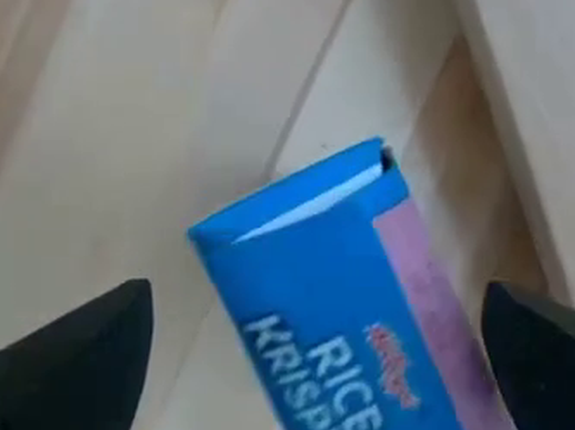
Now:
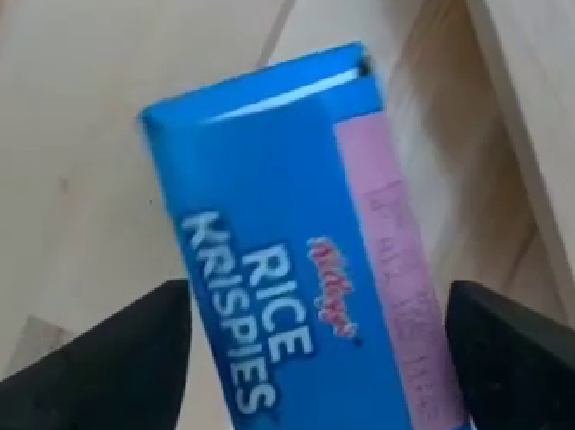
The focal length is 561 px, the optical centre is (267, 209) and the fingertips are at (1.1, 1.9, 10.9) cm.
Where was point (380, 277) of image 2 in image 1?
[434, 348]
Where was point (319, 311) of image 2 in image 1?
[384, 389]
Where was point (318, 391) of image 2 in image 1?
out of view
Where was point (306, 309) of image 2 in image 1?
[372, 390]
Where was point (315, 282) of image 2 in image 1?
[376, 364]
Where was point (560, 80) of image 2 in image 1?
[572, 157]
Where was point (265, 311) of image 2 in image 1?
[335, 398]
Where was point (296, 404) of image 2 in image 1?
out of view
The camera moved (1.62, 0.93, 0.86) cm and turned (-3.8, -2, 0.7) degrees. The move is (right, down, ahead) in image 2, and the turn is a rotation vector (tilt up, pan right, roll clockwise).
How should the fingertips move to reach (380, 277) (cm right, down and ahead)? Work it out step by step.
Match in image 1: (434, 348)
Lens distortion: small
Corrected for the turn = (434, 348) rotated by (3.8, 2, -0.7) degrees = (455, 308)
Disparity in x = 455 - 380 = 75 px
Pixels from centre = 455 - 267 = 188 px
Depth = (focal length × move right - pixels from centre × move ahead) / disparity = (561 × 1.62 - 188 × 0.86) / 75 = (908.82 - 161.68) / 75 = 747.14 / 75 = 10.0 cm
Right of the camera = (x - centre x) × depth / focal length = (380 - 267) × 10.0 / 561 = 2.0 cm
Down from the camera = (y - centre y) × depth / focal length = (277 - 209) × 10.0 / 561 = 1.2 cm
Offset = (right, down, depth) - fingertips = (2.0, 1.2, 10.0) - (1.1, 1.9, 10.9) = (0.9, -0.7, -0.9) cm
Between the fingers? yes
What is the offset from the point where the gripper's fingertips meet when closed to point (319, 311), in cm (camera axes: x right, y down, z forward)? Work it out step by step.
Match in image 1: (384, 389)
Lens distortion: small
Corrected for the turn = (384, 389) rotated by (3.8, 2, -0.7) degrees = (404, 348)
Disparity in x = 404 - 319 = 85 px
Pixels from centre = 404 - 267 = 137 px
Depth = (focal length × move right - pixels from centre × move ahead) / disparity = (561 × 1.62 - 137 × 0.86) / 85 = (908.82 - 117.82) / 85 = 791 / 85 = 9.3 cm
Right of the camera = (x - centre x) × depth / focal length = (319 - 267) × 9.3 / 561 = 0.9 cm
Down from the camera = (y - centre y) × depth / focal length = (311 - 209) × 9.3 / 561 = 1.7 cm
Offset = (right, down, depth) - fingertips = (0.9, 1.7, 9.3) - (1.1, 1.9, 10.9) = (-0.2, -0.2, -1.6) cm
Between the fingers? yes
